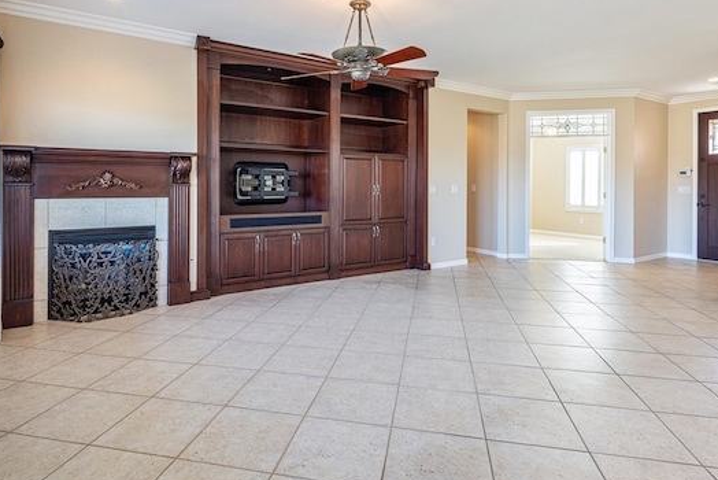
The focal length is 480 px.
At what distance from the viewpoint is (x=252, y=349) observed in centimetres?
344

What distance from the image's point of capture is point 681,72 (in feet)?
21.2

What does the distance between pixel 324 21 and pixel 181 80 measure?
5.15 ft

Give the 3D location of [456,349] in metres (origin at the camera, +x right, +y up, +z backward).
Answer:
(0.70, -0.78, -3.49)

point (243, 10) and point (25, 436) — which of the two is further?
point (243, 10)

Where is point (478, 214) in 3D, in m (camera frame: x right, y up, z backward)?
(2.15, 0.45, -8.75)

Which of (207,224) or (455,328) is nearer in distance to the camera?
(455,328)

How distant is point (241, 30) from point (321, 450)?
4084 mm

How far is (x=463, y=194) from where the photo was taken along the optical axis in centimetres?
742

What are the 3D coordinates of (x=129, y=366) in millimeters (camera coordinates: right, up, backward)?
(-1475, -815, -3055)

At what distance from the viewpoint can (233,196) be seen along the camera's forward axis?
572 centimetres

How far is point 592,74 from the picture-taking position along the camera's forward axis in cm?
660

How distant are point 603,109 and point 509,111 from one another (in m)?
1.42

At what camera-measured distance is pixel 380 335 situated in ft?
12.5

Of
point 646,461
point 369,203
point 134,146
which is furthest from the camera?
point 369,203

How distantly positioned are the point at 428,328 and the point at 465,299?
3.95ft

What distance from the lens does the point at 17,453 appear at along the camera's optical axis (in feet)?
6.66

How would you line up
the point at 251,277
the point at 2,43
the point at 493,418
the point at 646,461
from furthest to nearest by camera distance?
the point at 251,277, the point at 2,43, the point at 493,418, the point at 646,461

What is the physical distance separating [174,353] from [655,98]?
26.9 feet

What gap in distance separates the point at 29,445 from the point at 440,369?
2.22 meters

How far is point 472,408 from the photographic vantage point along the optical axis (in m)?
2.55

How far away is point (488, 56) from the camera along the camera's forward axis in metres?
5.71

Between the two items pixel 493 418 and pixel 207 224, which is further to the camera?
pixel 207 224
